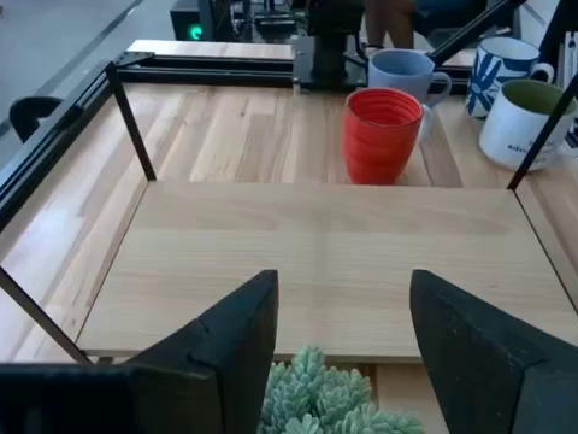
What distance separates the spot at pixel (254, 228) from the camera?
around 15.1 inches
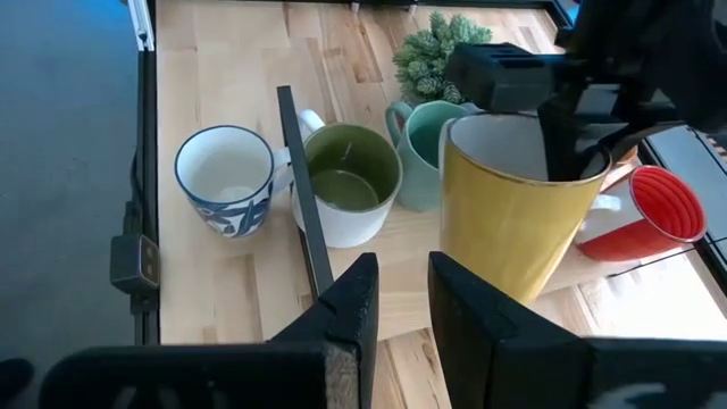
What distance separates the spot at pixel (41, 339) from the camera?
around 40.7 inches
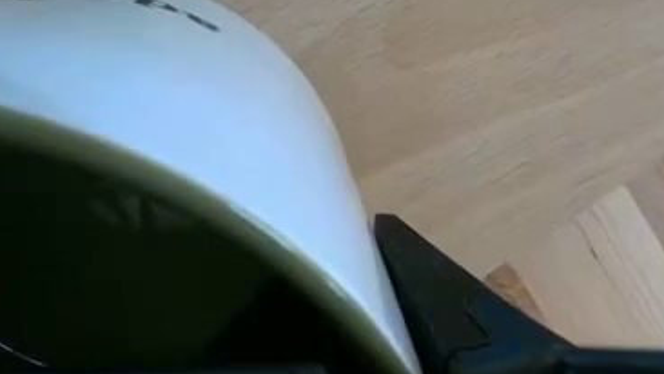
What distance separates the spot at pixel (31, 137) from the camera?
around 2.0 inches
